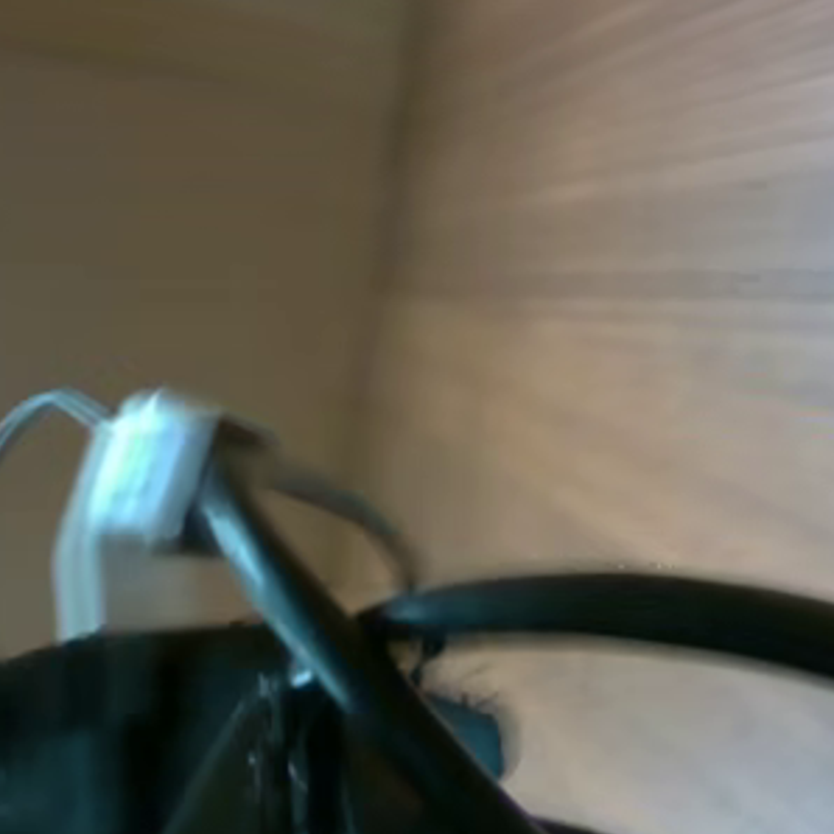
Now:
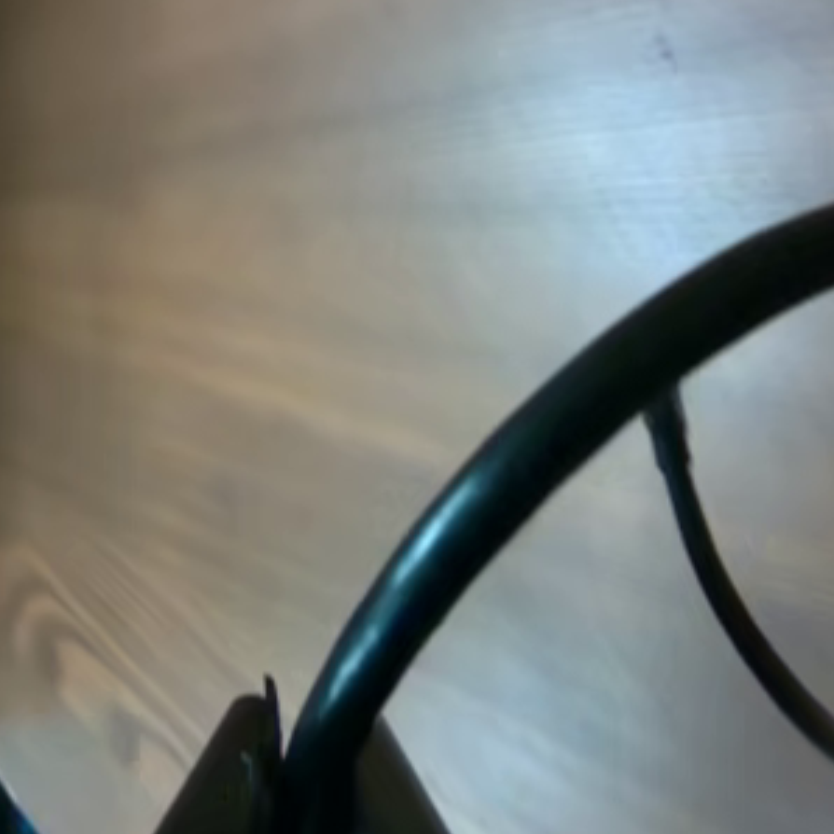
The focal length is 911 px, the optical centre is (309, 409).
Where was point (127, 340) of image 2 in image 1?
[492, 442]
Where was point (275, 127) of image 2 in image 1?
[645, 282]
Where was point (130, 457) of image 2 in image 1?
[483, 547]
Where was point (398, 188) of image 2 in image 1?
[754, 363]
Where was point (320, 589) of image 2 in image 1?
[641, 714]
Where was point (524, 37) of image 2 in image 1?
out of view
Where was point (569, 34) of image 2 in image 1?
out of view
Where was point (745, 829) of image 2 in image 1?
out of view
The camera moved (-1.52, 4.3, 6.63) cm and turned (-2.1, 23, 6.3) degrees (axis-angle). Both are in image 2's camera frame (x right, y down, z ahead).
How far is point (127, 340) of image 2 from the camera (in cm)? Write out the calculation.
In image 1: (492, 442)
Lens distortion: small
With the camera's turn undone = (492, 442) rotated by (2.1, -23, -6.3) degrees = (123, 408)
Shift in y = 408 - 340 = 68 px
Pixels from centre = 408 - 409 = -1 px
Depth = (focal length × move down - pixels from centre × move ahead) / shift = (911 × 4.3 - (-1) × 6.63) / 68 = (3917.3 - (-6.63)) / 68 = 3923.93 / 68 = 57.7 cm
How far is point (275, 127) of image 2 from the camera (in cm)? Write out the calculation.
In image 1: (645, 282)
Lens distortion: small
With the camera's turn undone = (645, 282) rotated by (2.1, -23, -6.3) degrees = (250, 241)
Shift in y = 241 - 127 = 114 px
Pixels from centre = 241 - 409 = -168 px
Depth = (focal length × move down - pixels from centre × move ahead) / shift = (911 × 4.3 - (-168) × 6.63) / 114 = (3917.3 - (-1113.84)) / 114 = 5031.14 / 114 = 44.1 cm
